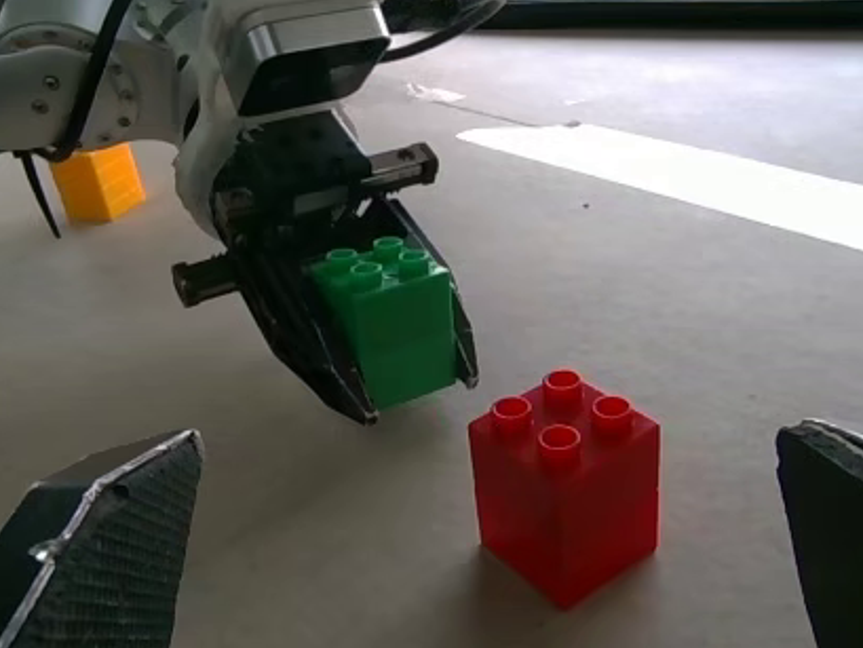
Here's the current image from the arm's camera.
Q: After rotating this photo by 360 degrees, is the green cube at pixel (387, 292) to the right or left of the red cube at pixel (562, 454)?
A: left
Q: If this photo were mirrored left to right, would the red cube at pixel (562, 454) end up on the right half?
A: no
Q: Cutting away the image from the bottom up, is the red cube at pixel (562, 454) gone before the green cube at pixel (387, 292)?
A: yes
